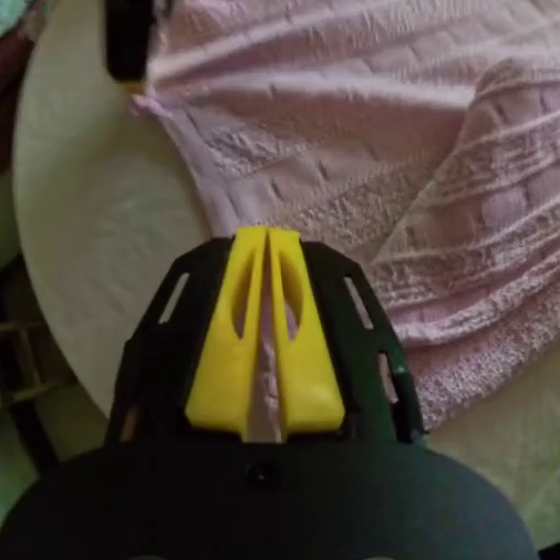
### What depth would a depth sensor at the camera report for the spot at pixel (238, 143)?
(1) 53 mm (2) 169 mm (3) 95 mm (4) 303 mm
2

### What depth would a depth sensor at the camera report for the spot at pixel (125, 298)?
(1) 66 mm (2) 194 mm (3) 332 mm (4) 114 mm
2

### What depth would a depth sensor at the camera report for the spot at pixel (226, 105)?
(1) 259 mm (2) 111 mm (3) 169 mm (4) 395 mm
3

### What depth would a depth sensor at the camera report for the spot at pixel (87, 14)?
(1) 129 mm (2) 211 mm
2

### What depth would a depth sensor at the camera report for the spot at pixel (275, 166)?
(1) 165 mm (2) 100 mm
1

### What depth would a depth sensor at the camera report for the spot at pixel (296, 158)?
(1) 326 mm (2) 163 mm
2

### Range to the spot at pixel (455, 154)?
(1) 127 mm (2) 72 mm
1

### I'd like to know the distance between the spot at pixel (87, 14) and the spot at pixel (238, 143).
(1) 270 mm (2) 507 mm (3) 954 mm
1

